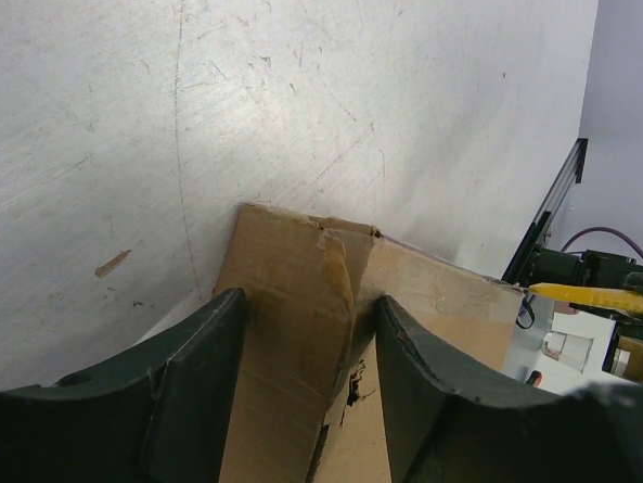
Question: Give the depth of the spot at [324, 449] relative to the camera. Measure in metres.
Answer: Somewhere near 0.133 metres.

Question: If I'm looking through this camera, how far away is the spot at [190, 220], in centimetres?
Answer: 15.0 centimetres from the camera.

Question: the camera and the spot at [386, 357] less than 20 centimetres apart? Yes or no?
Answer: Yes

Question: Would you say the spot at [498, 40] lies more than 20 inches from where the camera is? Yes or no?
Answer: No

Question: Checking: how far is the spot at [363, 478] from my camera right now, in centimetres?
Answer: It's roughly 16.6 centimetres from the lens.

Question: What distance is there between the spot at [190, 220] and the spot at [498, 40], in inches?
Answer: Straight line: 11.9 inches.

